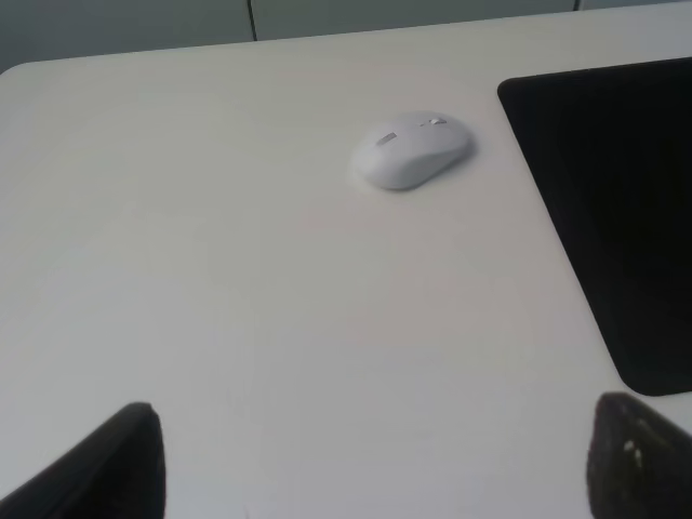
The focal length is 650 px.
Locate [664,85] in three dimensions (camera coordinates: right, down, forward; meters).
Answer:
(0.260, -0.148, 0.551)

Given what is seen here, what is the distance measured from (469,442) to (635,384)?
0.100 metres

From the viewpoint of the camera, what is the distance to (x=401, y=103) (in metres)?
0.552

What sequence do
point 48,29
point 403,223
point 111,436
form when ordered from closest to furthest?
point 111,436 < point 403,223 < point 48,29

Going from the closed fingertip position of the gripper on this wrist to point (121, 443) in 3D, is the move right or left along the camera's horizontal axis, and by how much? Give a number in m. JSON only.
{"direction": "left", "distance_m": 0.039}

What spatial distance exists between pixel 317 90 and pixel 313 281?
20.9cm

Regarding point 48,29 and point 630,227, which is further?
point 48,29

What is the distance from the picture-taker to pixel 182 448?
1.184 ft

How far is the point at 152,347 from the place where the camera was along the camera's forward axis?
0.403m

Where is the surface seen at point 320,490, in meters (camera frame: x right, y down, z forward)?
(-0.016, 0.118, 0.343)

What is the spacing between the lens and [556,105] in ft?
1.760

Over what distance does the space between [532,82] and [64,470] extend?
533 millimetres

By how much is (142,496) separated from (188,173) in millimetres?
416

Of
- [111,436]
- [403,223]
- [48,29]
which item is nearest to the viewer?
[111,436]

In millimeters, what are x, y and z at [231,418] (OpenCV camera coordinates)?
(-68, 88, 372)

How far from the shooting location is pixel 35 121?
542mm

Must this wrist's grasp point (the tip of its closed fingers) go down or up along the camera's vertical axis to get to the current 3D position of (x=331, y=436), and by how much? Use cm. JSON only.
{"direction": "down", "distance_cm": 6.5}

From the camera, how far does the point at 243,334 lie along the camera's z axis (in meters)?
0.408

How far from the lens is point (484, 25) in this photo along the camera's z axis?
62.4 centimetres

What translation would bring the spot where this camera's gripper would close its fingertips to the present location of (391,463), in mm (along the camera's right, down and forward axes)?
(18, 77, 229)

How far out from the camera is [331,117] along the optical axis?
542 mm

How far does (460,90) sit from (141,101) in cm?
27.0

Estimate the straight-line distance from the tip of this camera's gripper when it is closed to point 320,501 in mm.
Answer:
233

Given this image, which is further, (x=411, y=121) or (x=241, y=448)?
(x=411, y=121)

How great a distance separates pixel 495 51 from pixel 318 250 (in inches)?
11.01

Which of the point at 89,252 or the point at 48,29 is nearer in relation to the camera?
the point at 89,252

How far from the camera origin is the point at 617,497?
11.2 cm
